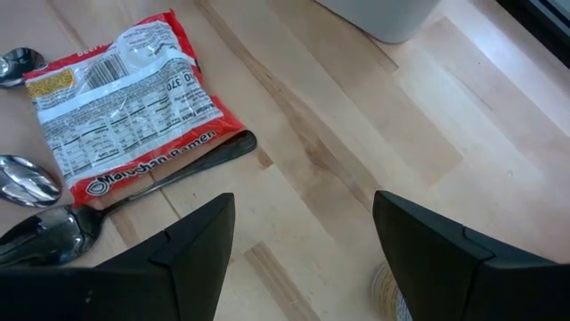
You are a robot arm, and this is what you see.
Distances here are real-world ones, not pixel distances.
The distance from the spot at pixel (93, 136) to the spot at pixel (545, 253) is 36.1 centimeters.
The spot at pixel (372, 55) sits 26.7 centimeters from the camera.
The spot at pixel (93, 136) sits 21.2 centimeters from the camera.
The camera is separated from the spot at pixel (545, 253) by 22.8 centimeters.
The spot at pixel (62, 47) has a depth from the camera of 26.4 centimeters.
